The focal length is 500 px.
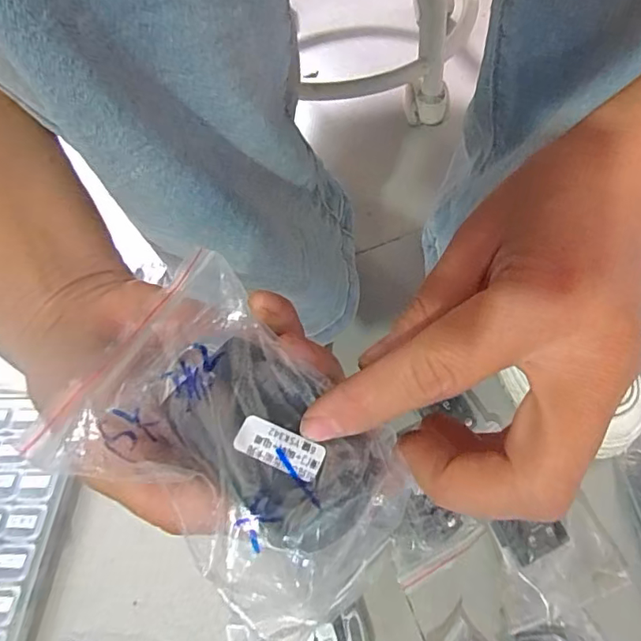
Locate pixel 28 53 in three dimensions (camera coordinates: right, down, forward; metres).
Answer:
(-0.073, -0.069, 0.134)

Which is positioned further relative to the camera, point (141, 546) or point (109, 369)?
point (141, 546)

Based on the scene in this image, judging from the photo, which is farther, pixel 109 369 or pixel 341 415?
pixel 109 369

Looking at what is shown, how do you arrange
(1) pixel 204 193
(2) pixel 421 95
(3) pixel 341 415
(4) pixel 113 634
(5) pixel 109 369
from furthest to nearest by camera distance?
(2) pixel 421 95
(4) pixel 113 634
(1) pixel 204 193
(5) pixel 109 369
(3) pixel 341 415

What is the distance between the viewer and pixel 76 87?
0.479ft

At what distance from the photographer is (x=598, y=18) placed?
6.80 inches

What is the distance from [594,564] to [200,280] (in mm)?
320

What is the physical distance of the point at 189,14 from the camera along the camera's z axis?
0.509 feet

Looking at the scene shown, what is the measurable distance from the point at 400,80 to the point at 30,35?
0.40 meters

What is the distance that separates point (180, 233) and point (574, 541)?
0.32m

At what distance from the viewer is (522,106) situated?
236 millimetres

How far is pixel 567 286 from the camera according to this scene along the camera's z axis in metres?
0.11

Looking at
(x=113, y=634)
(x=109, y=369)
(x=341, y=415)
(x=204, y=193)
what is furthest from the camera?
(x=113, y=634)

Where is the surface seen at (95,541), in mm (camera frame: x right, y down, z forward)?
(-155, 154, 404)

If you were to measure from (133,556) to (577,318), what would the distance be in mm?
378

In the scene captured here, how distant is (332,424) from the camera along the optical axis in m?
0.14

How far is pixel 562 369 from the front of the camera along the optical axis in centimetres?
11.7

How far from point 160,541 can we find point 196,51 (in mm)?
344

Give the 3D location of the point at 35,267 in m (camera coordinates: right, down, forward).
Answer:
(-0.100, -0.021, 0.198)

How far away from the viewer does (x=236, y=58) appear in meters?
0.18

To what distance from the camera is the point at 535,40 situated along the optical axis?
19.7 centimetres

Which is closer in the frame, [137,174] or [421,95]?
[137,174]

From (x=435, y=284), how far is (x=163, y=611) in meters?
0.33
